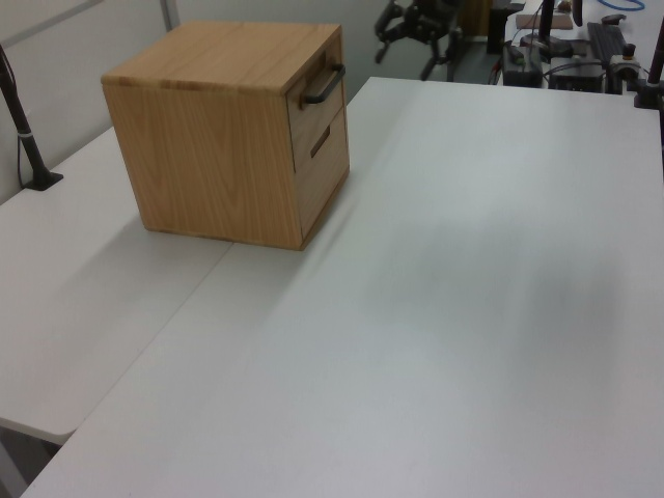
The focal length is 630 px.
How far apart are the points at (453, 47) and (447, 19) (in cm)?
6.7
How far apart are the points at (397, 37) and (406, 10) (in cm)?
4.5
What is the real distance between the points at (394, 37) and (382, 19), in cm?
3.7
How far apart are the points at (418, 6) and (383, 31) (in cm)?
7.1
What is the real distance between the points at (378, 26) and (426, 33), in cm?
8.4
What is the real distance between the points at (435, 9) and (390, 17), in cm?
7.5
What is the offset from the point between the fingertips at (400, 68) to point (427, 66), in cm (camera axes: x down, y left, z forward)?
-0.3, -4.8, -0.3
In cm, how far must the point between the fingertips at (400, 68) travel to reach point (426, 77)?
4.9
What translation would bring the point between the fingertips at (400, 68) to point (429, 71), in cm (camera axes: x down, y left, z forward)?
0.6, -4.9, -0.6
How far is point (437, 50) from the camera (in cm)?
109.6
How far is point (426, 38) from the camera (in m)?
1.086
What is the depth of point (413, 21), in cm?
106.3
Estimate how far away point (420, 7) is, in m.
1.035
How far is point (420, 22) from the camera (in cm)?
106.5
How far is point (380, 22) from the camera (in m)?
1.080
